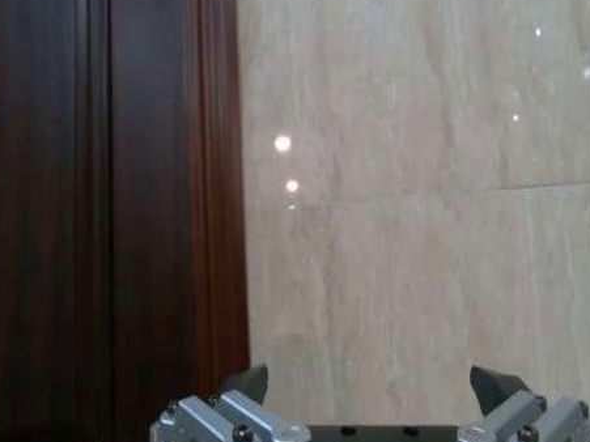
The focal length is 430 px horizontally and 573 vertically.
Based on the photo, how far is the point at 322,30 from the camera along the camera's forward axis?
490mm

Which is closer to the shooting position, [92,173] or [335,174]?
[335,174]

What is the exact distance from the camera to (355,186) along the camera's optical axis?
1.519ft

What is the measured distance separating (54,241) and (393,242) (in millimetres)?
420

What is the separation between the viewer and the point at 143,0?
60.6 centimetres

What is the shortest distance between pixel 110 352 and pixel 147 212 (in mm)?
136

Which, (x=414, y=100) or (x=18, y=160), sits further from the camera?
(x=18, y=160)

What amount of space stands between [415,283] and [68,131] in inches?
18.16

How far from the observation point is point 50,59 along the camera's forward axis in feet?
1.975

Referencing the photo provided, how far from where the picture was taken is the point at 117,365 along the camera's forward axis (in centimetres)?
54.3

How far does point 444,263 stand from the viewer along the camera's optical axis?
0.447 metres

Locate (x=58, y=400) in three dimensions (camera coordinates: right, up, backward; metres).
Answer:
(-0.281, -0.162, -0.541)

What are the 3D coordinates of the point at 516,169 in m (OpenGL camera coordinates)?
(0.252, 0.045, -0.458)

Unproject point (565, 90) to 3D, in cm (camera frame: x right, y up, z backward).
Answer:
(32.0, 11.6, -46.8)

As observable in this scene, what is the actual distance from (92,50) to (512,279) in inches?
22.45

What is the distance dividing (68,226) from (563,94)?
61.7 cm

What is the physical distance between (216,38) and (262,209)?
14.7 cm

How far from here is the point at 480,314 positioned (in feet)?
1.435

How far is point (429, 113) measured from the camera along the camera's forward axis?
47.1cm

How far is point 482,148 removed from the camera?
0.463 meters
